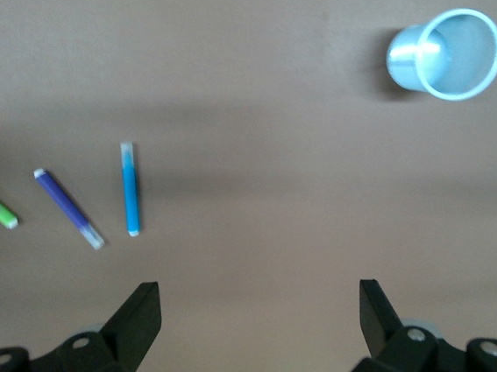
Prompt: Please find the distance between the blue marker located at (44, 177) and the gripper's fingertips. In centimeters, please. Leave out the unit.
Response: 43.1

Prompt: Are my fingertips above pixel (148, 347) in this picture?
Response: yes

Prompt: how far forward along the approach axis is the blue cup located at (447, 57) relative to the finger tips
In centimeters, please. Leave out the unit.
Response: 28.8

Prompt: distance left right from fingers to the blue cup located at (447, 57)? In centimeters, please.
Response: right: 22.6

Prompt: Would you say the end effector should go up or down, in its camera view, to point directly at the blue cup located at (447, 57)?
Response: up

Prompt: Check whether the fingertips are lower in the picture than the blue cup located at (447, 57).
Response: yes

